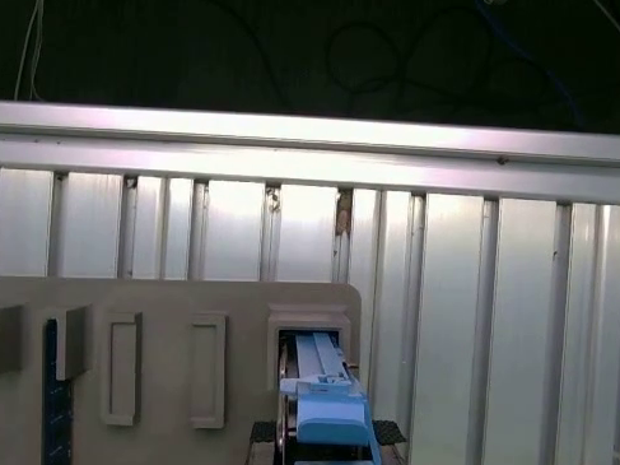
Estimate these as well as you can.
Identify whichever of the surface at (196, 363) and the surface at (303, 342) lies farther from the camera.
surface at (196, 363)
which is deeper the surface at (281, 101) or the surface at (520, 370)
surface at (281, 101)
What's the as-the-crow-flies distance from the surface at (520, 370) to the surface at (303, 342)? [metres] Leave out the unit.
0.137
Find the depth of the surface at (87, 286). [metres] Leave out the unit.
0.265
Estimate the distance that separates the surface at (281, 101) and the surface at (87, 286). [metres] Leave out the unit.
0.917
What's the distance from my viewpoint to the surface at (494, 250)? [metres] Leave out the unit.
0.282
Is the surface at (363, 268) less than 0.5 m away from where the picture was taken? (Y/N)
Y
